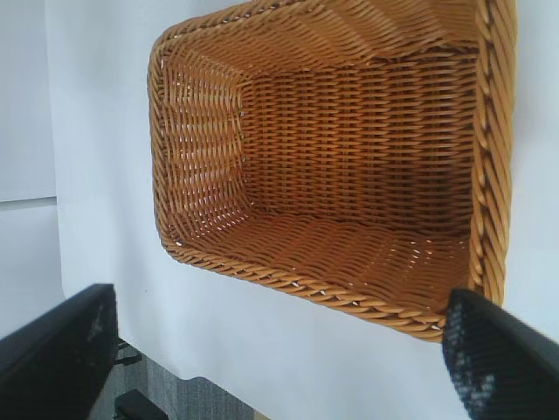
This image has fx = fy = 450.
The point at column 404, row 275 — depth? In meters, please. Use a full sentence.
Seen from the camera, the point at column 404, row 275 lies at a depth of 0.27 meters.
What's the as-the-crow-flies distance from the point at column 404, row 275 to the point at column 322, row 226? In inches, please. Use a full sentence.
The segment joining the point at column 404, row 275 and the point at column 322, row 226 has a length of 4 inches.
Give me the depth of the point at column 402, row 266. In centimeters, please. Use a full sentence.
The point at column 402, row 266 sits 28 centimeters from the camera.
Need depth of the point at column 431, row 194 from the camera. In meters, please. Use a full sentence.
The point at column 431, row 194 lies at roughly 0.30 meters from the camera.
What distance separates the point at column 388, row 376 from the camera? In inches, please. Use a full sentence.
In camera coordinates, the point at column 388, row 376 has a depth of 13 inches.
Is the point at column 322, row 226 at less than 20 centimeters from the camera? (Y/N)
N
